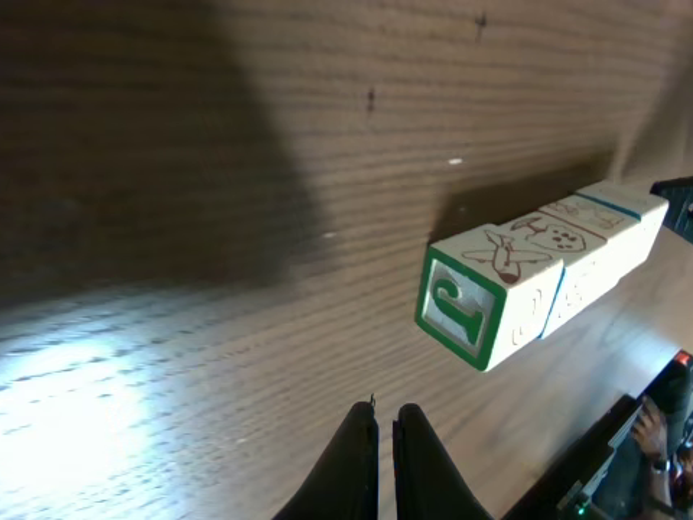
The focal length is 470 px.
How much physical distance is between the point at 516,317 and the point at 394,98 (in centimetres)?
6.7

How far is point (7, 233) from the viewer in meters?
0.071

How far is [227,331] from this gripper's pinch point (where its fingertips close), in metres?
0.039

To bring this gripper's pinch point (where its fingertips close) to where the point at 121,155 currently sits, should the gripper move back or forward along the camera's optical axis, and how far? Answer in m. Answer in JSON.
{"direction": "back", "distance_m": 0.019}

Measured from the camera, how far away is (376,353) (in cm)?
14.6

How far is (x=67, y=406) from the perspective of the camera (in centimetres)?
8.8

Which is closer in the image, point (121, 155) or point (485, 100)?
point (121, 155)

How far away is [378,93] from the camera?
10.3 cm

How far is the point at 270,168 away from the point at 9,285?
46mm

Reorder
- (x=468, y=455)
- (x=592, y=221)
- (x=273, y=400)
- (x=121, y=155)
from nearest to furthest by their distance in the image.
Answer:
(x=121, y=155), (x=273, y=400), (x=592, y=221), (x=468, y=455)

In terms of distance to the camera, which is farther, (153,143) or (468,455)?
(468,455)

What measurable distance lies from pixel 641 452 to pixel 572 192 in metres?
1.736

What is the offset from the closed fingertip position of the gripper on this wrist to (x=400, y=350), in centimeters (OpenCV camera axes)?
(1.1, -0.4, 6.0)

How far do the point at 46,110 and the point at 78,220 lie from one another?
0.055 ft

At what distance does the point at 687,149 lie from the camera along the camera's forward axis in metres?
0.280

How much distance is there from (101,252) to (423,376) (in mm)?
124

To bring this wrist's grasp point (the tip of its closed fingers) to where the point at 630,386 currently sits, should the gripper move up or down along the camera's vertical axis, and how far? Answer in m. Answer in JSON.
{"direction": "down", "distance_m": 0.121}

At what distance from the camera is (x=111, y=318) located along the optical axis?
8.7 cm

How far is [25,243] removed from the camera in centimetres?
7.3

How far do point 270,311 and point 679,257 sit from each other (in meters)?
0.441

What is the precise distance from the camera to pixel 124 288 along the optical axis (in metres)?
0.086

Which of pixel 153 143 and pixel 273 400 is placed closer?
pixel 153 143

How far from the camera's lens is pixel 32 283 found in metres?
0.076

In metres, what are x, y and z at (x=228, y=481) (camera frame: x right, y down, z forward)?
(-0.031, 0.059, 0.127)

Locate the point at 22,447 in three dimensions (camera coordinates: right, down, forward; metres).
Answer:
(-0.057, 0.033, 0.087)

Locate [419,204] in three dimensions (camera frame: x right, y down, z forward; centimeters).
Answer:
(2.0, -1.5, 12.8)

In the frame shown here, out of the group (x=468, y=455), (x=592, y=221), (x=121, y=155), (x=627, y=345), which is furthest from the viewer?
(x=627, y=345)
